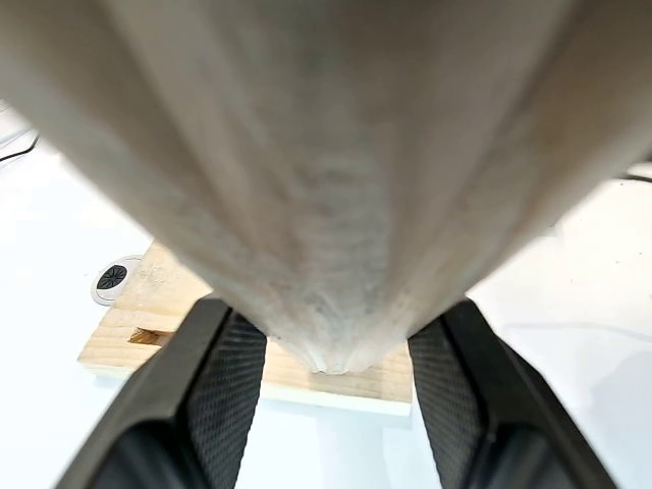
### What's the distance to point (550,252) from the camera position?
approx. 0.251 m

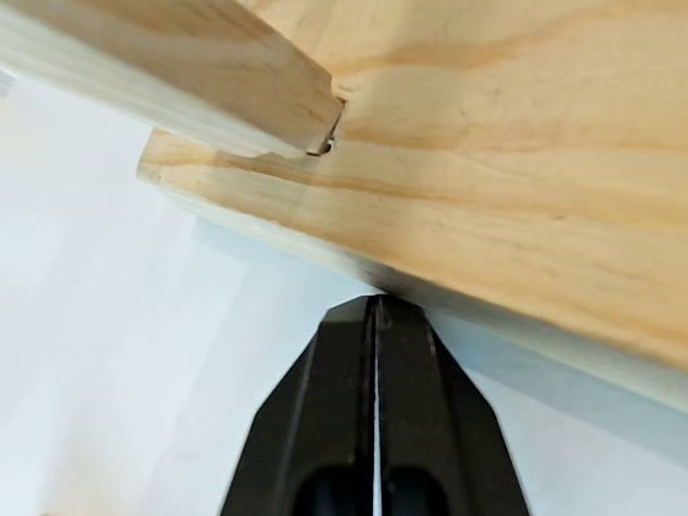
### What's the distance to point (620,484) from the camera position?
approx. 0.067 m

